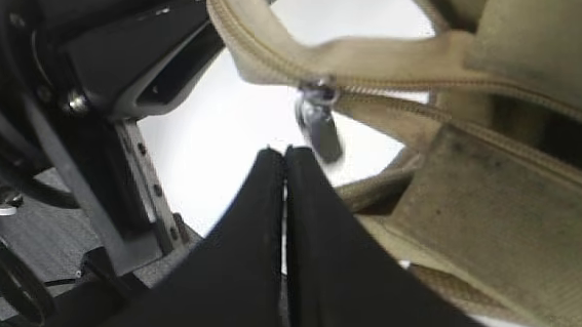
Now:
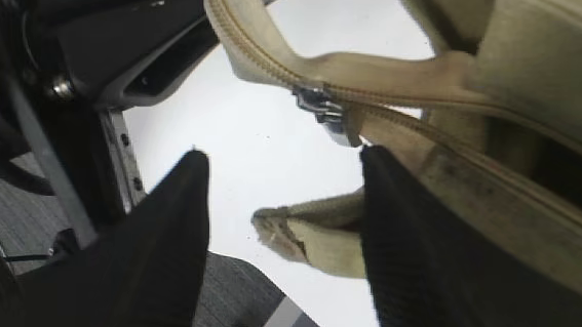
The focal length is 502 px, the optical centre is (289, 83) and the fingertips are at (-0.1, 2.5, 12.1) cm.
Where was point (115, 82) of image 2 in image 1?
[127, 93]
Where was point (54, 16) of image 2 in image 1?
[63, 32]
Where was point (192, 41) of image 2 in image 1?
[198, 47]
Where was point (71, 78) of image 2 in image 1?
[85, 92]
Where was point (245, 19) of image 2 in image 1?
[249, 18]
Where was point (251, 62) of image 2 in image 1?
[257, 60]
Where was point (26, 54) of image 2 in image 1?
[38, 72]
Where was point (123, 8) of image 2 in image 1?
[130, 20]
